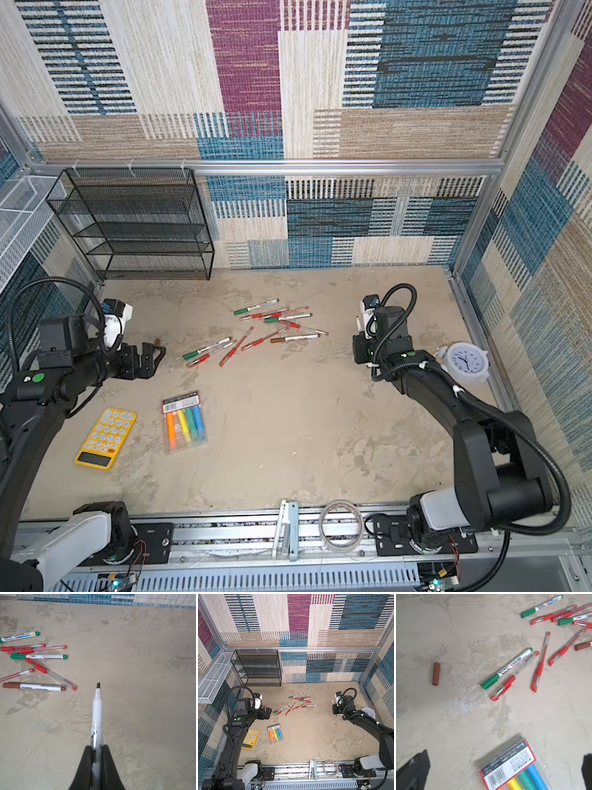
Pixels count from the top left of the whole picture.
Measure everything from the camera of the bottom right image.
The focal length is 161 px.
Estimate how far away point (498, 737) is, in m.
0.297
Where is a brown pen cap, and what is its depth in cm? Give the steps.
Pixel: (436, 673)
Edges: (435, 685), (437, 661)
Apparent span = √((437 - 435)² + (685 - 661)²) = 24 px
Actual span ≈ 4.4 cm
Distance = focal length · actual span / apparent span = 161 · 4.4 / 24 = 29.5 cm
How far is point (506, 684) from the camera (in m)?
0.327
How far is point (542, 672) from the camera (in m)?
0.359
